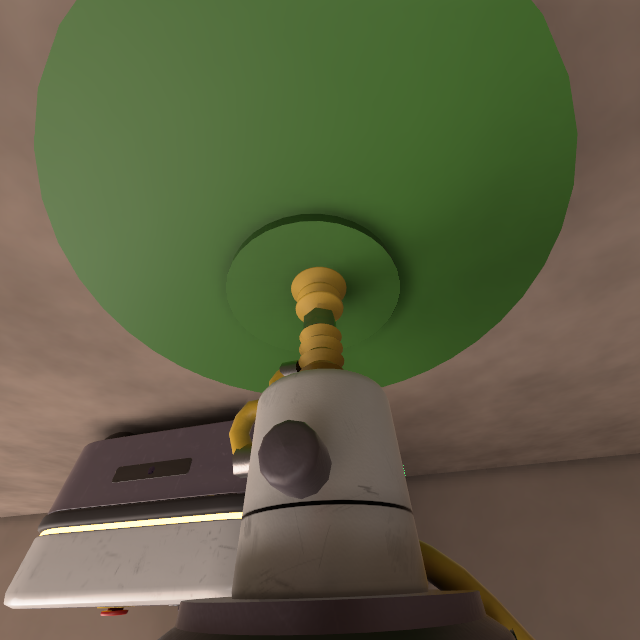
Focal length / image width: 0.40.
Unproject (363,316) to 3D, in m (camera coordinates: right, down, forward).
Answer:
(0.022, -0.002, 0.138)

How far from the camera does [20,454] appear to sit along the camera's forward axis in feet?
2.107

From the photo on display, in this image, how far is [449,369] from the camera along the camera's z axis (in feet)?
1.418

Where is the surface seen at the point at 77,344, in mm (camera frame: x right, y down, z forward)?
(-321, 32, 365)

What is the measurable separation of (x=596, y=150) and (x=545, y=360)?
1.020 feet

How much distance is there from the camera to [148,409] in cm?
50.1

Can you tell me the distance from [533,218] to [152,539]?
1.727 feet

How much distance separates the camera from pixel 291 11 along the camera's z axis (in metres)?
0.070

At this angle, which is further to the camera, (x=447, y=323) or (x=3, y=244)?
(x=3, y=244)

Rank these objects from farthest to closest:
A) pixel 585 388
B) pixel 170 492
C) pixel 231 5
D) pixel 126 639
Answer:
pixel 126 639 > pixel 585 388 > pixel 170 492 > pixel 231 5

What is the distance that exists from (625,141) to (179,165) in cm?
31.6

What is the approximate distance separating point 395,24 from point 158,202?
9.1 cm

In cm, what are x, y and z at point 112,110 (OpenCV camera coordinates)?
(-6.3, -6.3, 8.3)

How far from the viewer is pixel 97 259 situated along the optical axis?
12.1cm

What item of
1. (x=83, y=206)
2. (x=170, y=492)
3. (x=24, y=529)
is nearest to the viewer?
(x=83, y=206)

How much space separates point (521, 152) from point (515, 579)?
97.1 centimetres

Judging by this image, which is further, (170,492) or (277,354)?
(170,492)

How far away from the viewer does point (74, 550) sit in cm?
38.8

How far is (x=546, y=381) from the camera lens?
0.466 metres

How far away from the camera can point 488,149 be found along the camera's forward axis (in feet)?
0.305

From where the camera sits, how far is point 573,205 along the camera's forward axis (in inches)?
9.70

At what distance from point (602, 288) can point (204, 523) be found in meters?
0.572

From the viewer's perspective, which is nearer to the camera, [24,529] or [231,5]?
[231,5]
